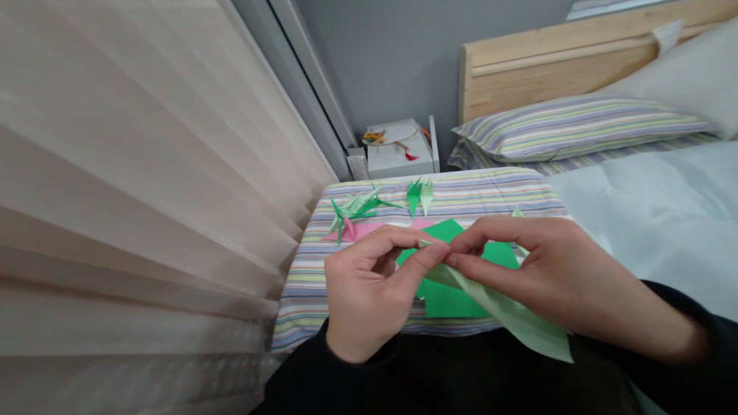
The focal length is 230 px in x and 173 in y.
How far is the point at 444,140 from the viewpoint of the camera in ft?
4.478

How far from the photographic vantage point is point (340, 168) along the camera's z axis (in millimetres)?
966

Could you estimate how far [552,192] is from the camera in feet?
1.387

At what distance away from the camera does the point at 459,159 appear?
1.233 meters

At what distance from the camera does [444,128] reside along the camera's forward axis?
4.125 feet

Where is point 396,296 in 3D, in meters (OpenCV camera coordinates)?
(0.018, 0.076, 0.143)

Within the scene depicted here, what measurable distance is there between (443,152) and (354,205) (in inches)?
47.05

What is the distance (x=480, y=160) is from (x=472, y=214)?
25.75 inches

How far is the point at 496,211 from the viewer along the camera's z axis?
1.400ft

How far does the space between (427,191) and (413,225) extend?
10.9 centimetres

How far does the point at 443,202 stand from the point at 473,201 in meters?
0.059

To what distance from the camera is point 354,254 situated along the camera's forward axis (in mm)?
156

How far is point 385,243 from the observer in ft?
0.524

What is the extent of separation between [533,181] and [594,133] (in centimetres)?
51.9

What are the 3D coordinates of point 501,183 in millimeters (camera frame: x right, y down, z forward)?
(284, -68, 479)

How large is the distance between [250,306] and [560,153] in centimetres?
98.5

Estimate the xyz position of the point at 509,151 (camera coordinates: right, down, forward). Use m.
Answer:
(0.442, -0.235, 0.705)

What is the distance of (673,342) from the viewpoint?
0.298ft
